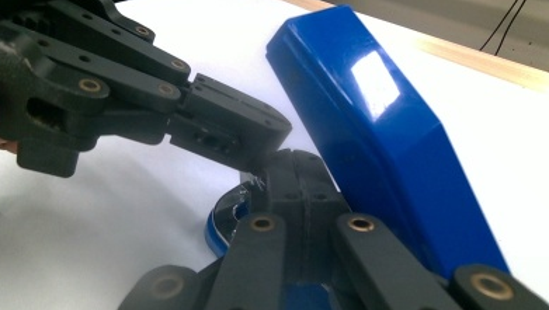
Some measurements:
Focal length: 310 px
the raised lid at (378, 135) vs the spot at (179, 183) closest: The raised lid at (378, 135)
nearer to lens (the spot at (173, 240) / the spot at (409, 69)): The spot at (173, 240)
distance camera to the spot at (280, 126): 10 cm
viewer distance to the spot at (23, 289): 12 cm
